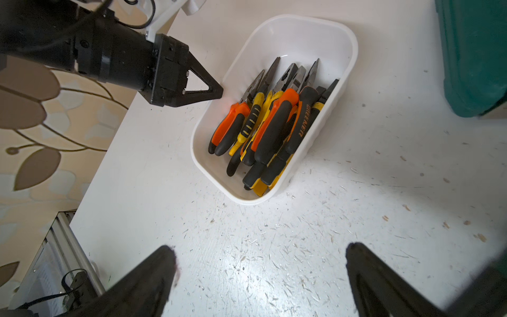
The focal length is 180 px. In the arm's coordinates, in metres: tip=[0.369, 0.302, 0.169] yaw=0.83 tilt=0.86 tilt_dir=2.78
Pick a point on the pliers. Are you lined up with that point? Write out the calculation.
Pliers: pixel (271, 123)
Where the gripper would land, going straight down: (305, 234)
Offset right in the image ≈ -0.022 m
Offset up in the image ≈ 0.122 m
Image right, in the arm's axes = (cos(yaw), sin(yaw)) = (cos(0.83), sin(0.83)) = (0.675, 0.738)
Image up, in the arm's axes = (-sin(yaw), cos(yaw)) = (-0.738, 0.675)
Move = offset right · image right + offset up · image up = -0.022 · (0.675, 0.738) + 0.122 · (-0.738, 0.675) = (-0.105, 0.066) m
Target = tip + move = (0.369, 0.302) + (-0.105, 0.066) = (0.264, 0.368) m
Distance to move = √((-0.105)² + 0.066²) = 0.124 m
Lined up (within 0.02 m)? 0.124 ≥ 0.02, so no
